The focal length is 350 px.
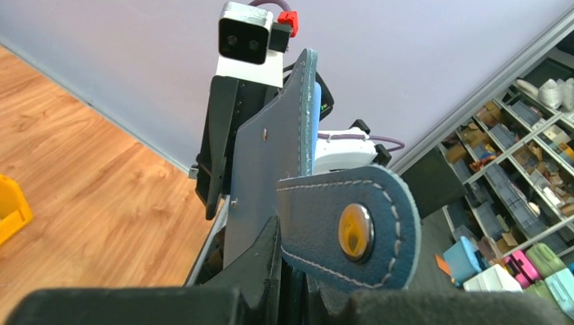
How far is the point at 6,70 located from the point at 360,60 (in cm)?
76.6

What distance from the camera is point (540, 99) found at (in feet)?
16.762

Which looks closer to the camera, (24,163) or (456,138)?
(24,163)

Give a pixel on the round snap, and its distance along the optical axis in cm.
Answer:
(355, 232), 6.1 cm

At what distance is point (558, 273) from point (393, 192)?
4.519m

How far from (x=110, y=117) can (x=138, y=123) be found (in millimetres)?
66

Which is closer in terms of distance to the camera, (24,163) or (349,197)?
(349,197)

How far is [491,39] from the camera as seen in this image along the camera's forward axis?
0.752m

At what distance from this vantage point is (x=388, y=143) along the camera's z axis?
0.893 metres

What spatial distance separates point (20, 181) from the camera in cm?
61.8

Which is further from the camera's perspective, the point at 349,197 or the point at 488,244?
the point at 488,244

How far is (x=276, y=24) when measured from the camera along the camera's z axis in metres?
0.298

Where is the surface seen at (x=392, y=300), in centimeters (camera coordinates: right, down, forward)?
(1.0, 1.3, 3.3)

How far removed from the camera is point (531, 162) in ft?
15.506

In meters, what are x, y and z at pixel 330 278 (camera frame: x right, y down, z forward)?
(0.009, 0.023, 0.070)

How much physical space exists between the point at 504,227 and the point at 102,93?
4.936m

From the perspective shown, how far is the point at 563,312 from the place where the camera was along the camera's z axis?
314.5cm

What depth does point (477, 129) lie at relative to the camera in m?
6.052
